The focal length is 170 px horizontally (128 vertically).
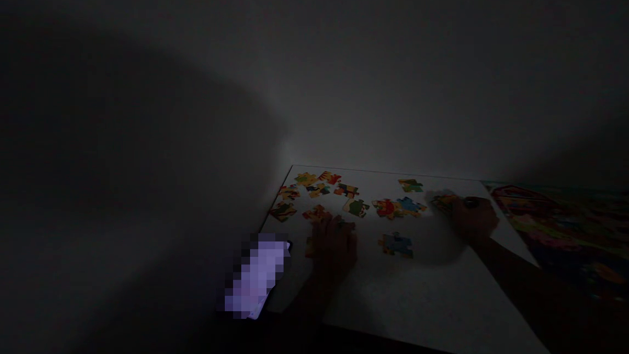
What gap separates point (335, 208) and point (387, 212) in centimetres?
13.3

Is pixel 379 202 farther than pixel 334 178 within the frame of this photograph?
No

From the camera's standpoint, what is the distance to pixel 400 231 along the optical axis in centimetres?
40.3

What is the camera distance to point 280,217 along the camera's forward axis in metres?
0.443

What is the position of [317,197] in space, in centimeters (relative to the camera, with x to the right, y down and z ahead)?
(0.8, 7.5, 48.1)

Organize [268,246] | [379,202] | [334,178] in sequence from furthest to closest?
[334,178] → [379,202] → [268,246]

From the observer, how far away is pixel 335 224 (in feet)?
1.224

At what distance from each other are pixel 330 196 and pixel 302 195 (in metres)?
0.079

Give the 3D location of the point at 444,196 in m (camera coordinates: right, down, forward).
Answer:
(0.343, 0.068, 0.456)

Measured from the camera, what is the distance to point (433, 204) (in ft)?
1.474

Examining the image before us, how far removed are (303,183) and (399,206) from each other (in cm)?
27.8

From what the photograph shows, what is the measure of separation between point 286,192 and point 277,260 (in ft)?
0.716

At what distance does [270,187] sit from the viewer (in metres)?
0.463

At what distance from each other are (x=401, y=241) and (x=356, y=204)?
0.462 ft

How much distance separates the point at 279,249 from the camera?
40.9 cm

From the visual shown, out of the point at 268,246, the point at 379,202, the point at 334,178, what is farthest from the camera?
the point at 334,178

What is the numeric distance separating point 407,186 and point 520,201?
11.20 inches

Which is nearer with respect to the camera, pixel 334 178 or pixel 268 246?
pixel 268 246

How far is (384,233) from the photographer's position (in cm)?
40.3

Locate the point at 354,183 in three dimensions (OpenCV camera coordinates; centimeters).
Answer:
(12.1, 2.4, 52.3)

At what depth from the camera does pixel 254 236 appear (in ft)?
1.412

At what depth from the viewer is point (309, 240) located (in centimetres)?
38.9
